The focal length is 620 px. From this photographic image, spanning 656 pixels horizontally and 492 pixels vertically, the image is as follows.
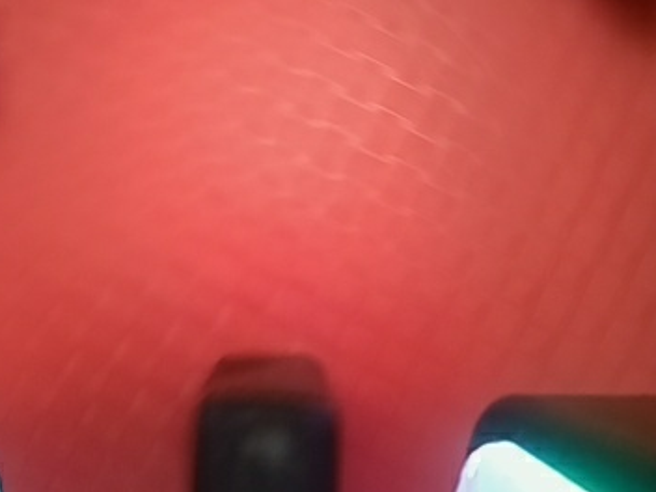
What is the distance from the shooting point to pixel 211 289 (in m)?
0.139

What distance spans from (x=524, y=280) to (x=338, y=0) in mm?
77

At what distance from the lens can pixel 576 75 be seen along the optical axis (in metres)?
0.149

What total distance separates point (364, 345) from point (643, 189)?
74mm

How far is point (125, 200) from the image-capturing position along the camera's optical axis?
0.137m

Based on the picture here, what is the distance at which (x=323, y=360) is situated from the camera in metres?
0.142

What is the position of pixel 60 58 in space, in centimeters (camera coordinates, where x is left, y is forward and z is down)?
(6.2, 13.5, -4.4)

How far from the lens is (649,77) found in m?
0.151

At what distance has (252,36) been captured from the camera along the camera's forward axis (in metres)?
0.140

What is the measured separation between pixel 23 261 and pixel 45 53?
5.0cm

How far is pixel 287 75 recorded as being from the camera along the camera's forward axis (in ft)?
0.464

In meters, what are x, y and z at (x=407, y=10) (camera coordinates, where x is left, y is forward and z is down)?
(-0.019, 0.144, -0.054)

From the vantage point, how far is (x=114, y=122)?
0.448 ft

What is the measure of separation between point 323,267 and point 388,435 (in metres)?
0.041

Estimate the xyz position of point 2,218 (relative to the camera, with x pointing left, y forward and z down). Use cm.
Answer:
(7.5, 13.3, -0.6)

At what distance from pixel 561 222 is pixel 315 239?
56 mm

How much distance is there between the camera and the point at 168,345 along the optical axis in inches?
5.45

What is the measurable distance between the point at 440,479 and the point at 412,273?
0.156 feet
